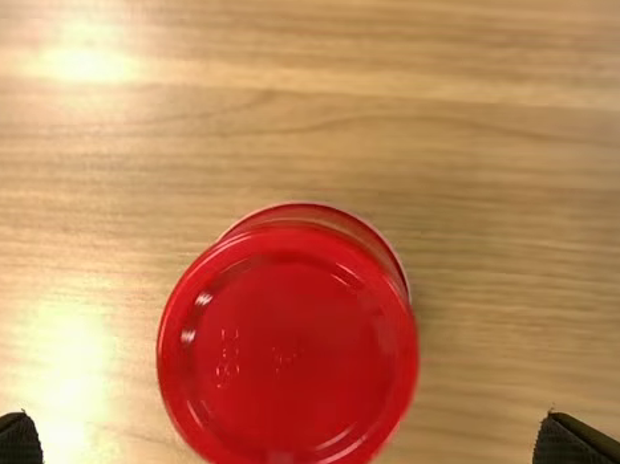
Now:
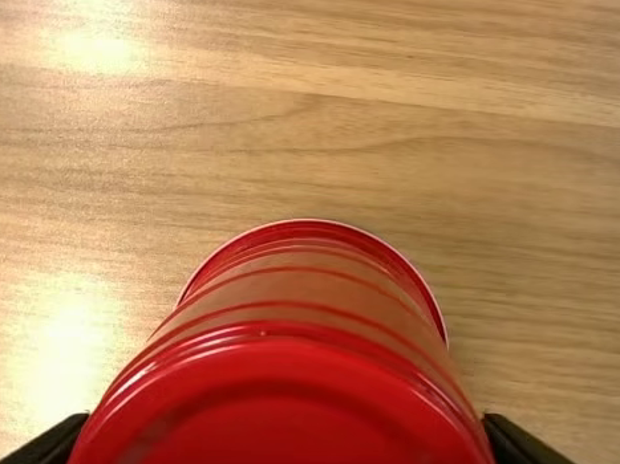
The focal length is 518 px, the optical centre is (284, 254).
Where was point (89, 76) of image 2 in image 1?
[98, 83]
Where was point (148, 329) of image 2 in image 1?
[150, 273]
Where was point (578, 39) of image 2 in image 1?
[461, 39]
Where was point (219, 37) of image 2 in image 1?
[196, 50]
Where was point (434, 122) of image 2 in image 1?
[359, 105]
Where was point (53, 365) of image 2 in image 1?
[78, 306]
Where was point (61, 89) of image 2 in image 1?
[77, 94]
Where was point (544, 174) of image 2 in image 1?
[443, 139]
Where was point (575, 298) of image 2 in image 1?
[473, 232]
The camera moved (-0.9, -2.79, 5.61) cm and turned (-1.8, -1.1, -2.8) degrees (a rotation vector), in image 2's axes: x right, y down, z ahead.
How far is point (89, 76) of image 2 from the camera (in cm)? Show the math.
Match in image 1: (98, 83)
Lens distortion: small
Corrected for the turn = (98, 83) rotated by (1.8, 1.1, 2.8) degrees = (116, 57)
Shift in x = 116 - 89 = 27 px
Pixels from centre = 116 - 284 = -168 px
Depth = (focal length * move right - pixels from centre * move ahead) / shift = (518 * (-0.9) - (-168) * 5.61) / 27 = (-466.2 - (-942.48)) / 27 = 476.28 / 27 = 17.6 cm
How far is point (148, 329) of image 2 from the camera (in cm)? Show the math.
Match in image 1: (150, 273)
Lens distortion: small
Corrected for the turn = (150, 273) rotated by (1.8, 1.1, 2.8) degrees = (160, 250)
Shift in y = 250 - 329 = -79 px
Pixels from centre = 250 - 254 = -4 px
Depth = (focal length * move down - pixels from centre * move ahead) / shift = (518 * (-2.79) - (-4) * 5.61) / (-79) = (-1445.22 - (-22.44)) / (-79) = -1422.78 / (-79) = 18.0 cm
